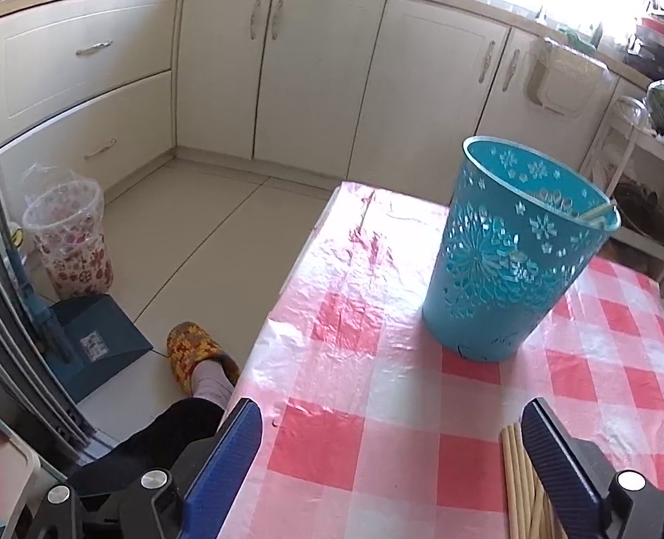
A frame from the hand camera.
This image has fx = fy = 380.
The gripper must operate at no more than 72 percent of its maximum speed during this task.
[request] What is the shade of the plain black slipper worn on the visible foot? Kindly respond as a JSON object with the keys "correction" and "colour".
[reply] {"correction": "The slipper is not plain black; it has a multicoloured pattern.", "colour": "mostly orange and yellow"}
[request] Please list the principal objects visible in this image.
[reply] The image shows a teal container, a bundle of thin wooden sticks, a table with a red and white checked covering, pale cabinets, a patterned waste bin and a dark dustpan.
[request] What's the z-distance of the surface at 256,174 from the camera?
[reply] Approximately 55.7 inches.
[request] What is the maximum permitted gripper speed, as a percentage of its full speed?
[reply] The gripper may operate at no more than 72 percent of its maximum speed.
[request] Please report how much more distance separates the camera from the surface at 338,115 than from the checked tablecloth at 393,491.
[reply] It's 38.5 inches farther away.
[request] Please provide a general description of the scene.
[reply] The scene appears to be a kitchen with pale cabinets and a tiled floor. In the foreground, a table bears a decorated container and some thin sticks, with two gripper jaws at the lower edge. A person's leg and foot are visible to the left of the table.
[request] How far apart are the teal basket at 514,248 and the surface at 323,519 in real space, point to point?
[reply] Looks like 8.2 inches.
[request] What is the distance between the camera and the surface at 352,173?
[reply] Looks like 51.2 inches.
